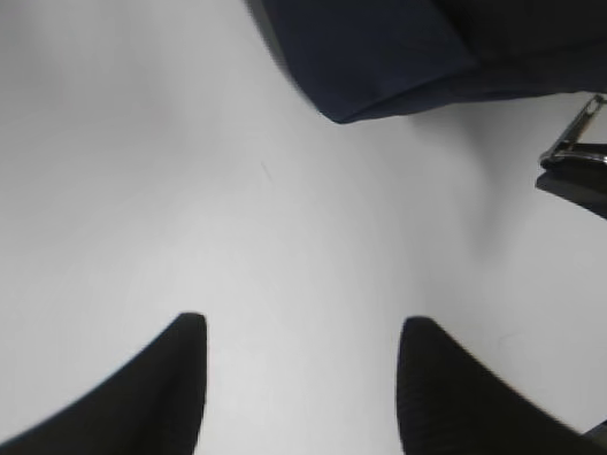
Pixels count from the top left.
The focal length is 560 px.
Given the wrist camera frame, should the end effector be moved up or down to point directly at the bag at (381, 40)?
up

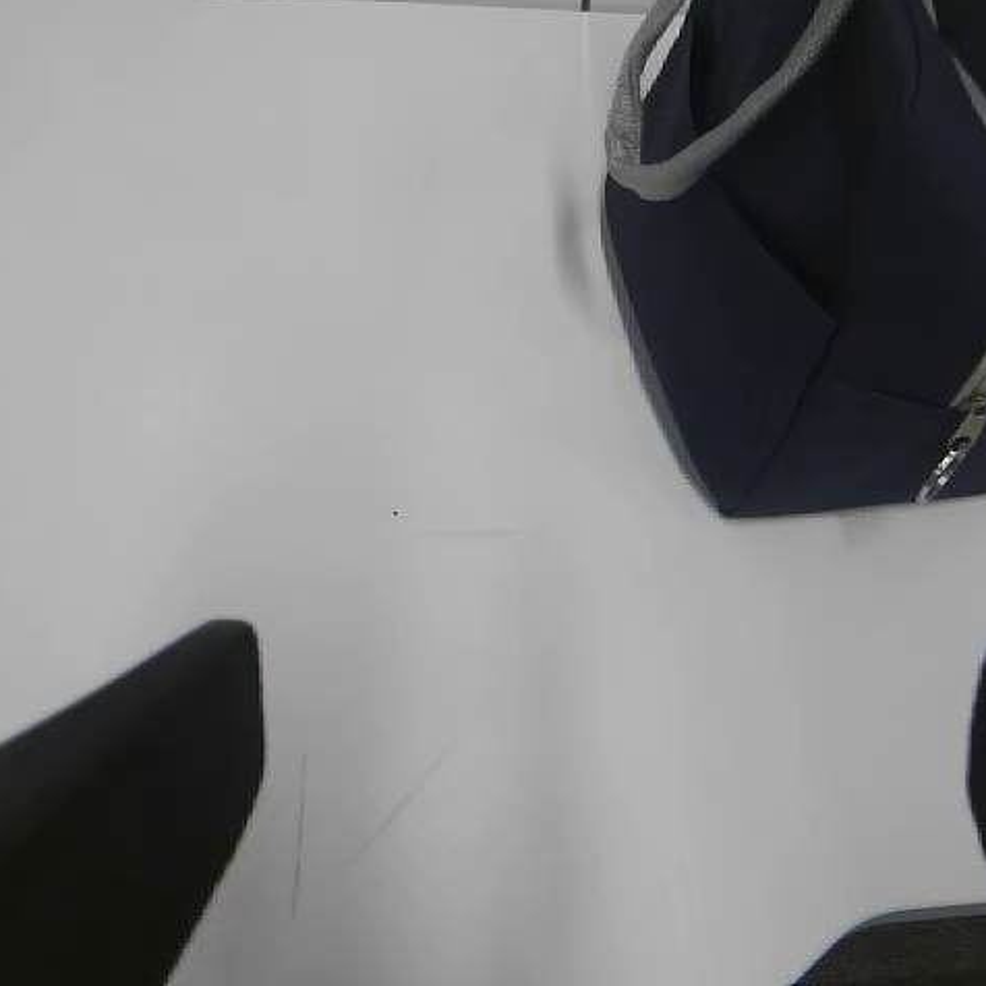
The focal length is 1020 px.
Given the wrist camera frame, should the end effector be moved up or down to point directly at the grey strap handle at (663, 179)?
up

